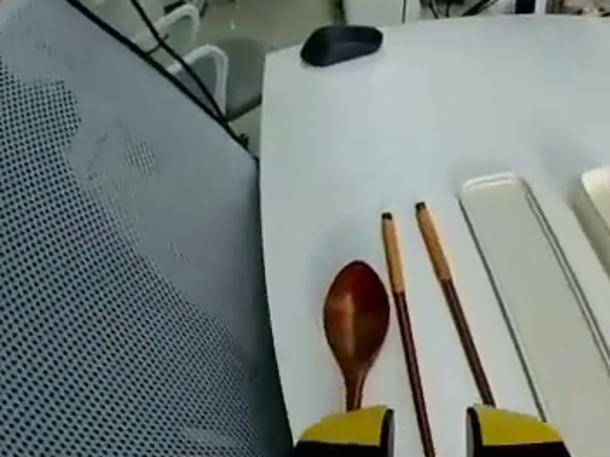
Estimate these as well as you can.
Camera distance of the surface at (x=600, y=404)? 139 mm
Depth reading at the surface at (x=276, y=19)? 2619 mm
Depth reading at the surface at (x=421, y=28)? 426 mm
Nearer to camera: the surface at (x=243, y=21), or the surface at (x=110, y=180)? the surface at (x=110, y=180)
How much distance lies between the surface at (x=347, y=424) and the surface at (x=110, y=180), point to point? 186 mm
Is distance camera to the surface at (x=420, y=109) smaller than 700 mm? yes
